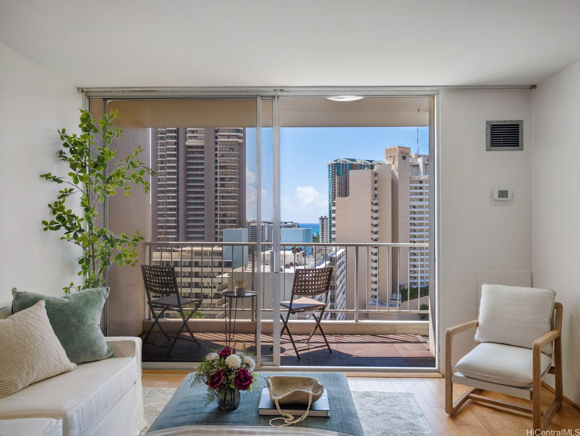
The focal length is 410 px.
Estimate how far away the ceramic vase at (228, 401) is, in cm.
214.1
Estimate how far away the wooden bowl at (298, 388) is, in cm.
230.5
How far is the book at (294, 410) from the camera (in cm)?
211.1
